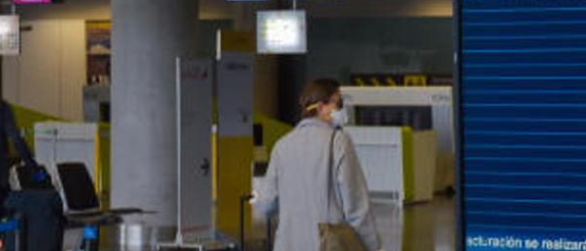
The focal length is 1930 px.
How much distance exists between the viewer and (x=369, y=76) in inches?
1513

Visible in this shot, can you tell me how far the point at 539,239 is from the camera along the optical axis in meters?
4.65

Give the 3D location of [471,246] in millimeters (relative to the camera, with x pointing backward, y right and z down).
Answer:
(-4804, 446, 302)

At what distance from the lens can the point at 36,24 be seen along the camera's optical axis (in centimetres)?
4104

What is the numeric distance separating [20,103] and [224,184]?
23257 millimetres

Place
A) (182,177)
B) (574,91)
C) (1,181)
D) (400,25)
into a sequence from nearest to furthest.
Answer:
(574,91), (1,181), (182,177), (400,25)

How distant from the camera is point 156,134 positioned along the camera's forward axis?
1878cm

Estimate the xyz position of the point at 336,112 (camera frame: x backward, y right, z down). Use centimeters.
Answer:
(-922, 21, -6)

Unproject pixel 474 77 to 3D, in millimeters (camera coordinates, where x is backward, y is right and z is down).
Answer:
(-4735, 447, -117)

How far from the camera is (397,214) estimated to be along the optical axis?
2424 centimetres

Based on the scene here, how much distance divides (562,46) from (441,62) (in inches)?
1307

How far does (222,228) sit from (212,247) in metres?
1.74

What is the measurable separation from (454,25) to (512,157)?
14.4 inches

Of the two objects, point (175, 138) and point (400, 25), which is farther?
point (400, 25)

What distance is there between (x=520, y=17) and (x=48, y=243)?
9.63 m

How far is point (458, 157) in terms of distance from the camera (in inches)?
188

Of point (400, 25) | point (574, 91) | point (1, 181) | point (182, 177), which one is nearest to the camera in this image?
point (574, 91)

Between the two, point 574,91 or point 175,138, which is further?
point 175,138

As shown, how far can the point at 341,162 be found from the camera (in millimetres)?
8864

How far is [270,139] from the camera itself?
2981cm

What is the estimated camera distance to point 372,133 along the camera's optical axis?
86.7ft

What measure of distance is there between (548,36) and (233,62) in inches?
539

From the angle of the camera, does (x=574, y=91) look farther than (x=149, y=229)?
No
